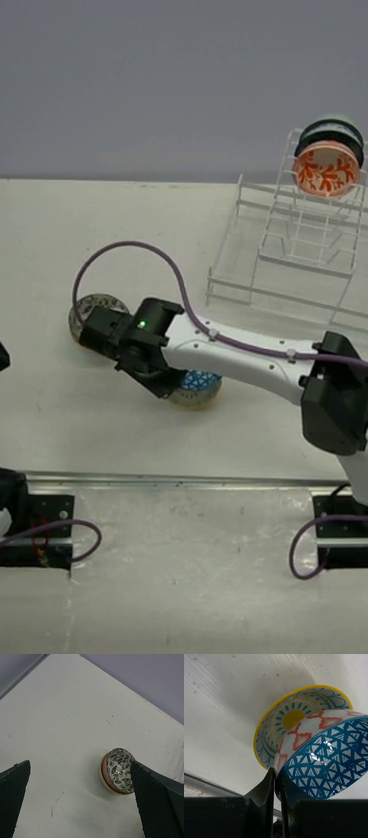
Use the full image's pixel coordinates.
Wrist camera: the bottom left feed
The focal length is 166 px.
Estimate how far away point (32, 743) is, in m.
0.427
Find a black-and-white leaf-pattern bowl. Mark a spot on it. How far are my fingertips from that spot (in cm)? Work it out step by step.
Where the fingertips would meet: at (78, 773), depth ≈ 14.8 cm
Black-and-white leaf-pattern bowl: at (119, 775), depth ≈ 46.4 cm
Forward = object depth − fingertip depth = 46.4 − 14.8 = 31.6 cm
Right of the fingertips ≈ 9.9 cm
Down from the fingertips ≈ 5.9 cm
Total distance = √(forward² + right² + down²) = √(31.6² + 9.9² + 5.9²) = 33.6 cm
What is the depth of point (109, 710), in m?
0.599
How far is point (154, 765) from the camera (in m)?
0.568
